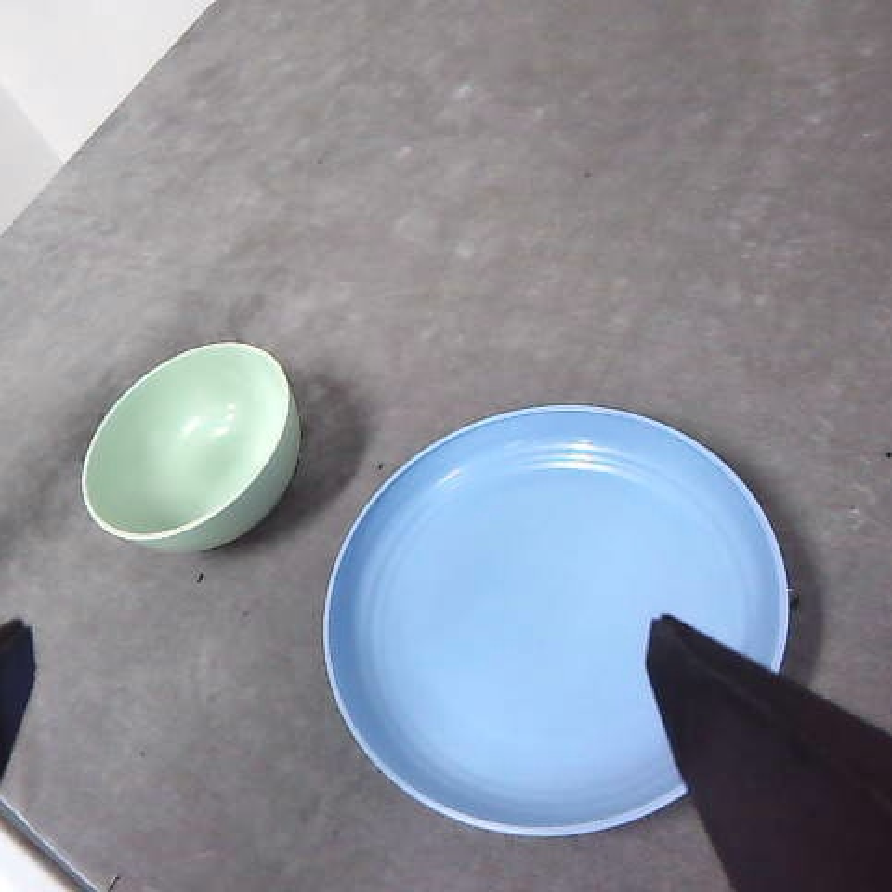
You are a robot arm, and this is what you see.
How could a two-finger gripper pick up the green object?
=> Place one finger inside and one outside its rim, then pinch the wall gently and lift.
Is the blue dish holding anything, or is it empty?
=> It is empty, with only a gripper finger appearing in front of it.
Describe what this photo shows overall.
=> A light green bowl and a blue plate with a raised rim sit on a mottled grey surface. Dark gripper fingers reach in from the left and lower right edges, and a white area is visible in the upper left corner.
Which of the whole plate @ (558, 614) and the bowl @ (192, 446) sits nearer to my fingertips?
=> The nearer one: the whole plate.
